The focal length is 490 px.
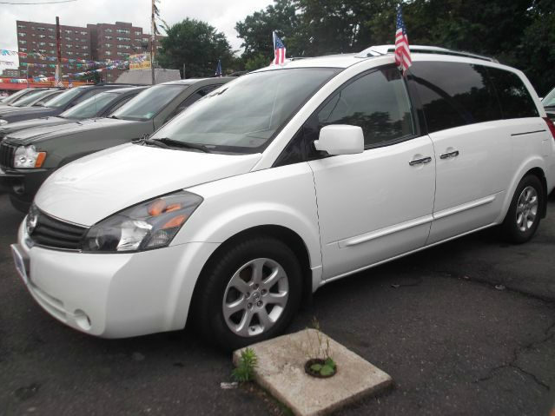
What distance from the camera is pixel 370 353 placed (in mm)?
2836

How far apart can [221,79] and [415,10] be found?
843 inches

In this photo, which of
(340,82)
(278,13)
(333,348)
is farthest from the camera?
(278,13)

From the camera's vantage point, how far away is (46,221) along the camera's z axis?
274 cm

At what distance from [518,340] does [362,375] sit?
1.16m

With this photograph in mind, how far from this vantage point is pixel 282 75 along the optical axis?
12.1ft

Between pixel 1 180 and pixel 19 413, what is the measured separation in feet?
11.1

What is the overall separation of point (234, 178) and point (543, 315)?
7.47ft

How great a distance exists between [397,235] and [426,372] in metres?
1.09

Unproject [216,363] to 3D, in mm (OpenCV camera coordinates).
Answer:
(-335, 857, 2726)

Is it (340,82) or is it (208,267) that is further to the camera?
(340,82)

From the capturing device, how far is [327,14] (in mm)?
36128

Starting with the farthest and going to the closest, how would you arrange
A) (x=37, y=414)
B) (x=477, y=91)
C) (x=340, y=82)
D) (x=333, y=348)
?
(x=477, y=91) → (x=340, y=82) → (x=333, y=348) → (x=37, y=414)

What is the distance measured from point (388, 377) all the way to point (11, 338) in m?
2.23

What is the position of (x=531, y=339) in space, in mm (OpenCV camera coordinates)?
(1534, 793, 2994)

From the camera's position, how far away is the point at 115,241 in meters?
2.44

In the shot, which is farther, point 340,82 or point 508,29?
point 508,29

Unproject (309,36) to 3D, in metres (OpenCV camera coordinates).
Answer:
(2.45, -13.11, 37.72)

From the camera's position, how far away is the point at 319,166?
3.04 metres

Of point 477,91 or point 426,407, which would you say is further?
point 477,91

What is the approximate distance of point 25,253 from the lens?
109 inches

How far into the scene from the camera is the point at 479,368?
8.72 feet

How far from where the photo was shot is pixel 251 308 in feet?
9.21
